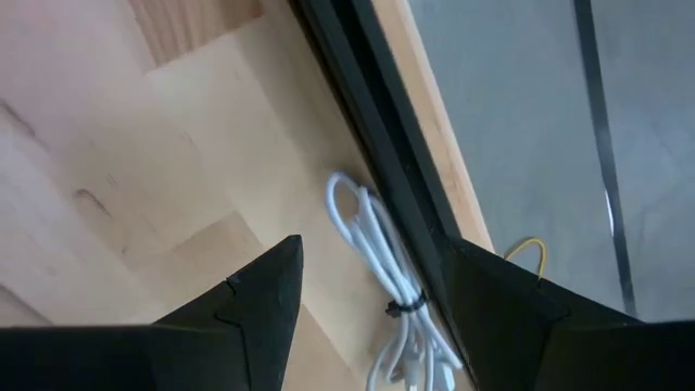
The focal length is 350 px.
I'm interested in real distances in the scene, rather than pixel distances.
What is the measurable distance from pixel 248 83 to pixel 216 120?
0.017 meters

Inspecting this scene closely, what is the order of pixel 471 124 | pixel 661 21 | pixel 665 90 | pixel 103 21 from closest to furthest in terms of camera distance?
pixel 103 21 < pixel 471 124 < pixel 661 21 < pixel 665 90

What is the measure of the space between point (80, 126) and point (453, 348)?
0.565ft

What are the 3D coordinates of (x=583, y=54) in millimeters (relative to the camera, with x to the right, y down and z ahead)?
(836, -485, 1234)

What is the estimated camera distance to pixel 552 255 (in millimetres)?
1468

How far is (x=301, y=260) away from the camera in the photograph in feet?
0.326

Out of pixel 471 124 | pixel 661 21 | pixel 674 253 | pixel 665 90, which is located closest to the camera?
pixel 471 124

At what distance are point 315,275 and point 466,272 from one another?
0.268ft

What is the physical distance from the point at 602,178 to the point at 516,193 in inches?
17.84

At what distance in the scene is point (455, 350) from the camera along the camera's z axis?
0.167 meters

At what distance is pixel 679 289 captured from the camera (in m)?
1.894

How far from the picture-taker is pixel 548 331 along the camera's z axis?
0.059 metres

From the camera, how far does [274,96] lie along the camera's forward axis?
0.128 meters

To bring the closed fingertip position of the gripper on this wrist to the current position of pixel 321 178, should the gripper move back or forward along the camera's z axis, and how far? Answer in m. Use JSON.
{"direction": "forward", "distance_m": 0.035}

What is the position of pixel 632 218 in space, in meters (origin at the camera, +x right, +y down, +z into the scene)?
(1.298, 0.119, 1.589)

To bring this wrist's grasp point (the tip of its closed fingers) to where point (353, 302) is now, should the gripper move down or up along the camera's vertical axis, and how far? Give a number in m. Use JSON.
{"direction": "down", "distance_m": 0.033}

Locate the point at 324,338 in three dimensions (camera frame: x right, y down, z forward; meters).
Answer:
(-0.010, 0.068, 0.166)

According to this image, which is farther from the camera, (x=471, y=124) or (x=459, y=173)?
(x=471, y=124)

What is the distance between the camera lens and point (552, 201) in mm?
1378

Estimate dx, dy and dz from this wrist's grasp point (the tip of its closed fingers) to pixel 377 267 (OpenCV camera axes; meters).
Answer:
(0.002, 0.011, 0.032)

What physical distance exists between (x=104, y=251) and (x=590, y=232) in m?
1.801

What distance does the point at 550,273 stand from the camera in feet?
4.900

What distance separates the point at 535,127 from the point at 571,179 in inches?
12.18

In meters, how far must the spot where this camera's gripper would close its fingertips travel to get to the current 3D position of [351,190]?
0.046

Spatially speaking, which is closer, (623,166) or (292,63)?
(292,63)

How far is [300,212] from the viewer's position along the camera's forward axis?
0.145 m

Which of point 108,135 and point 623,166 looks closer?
point 108,135
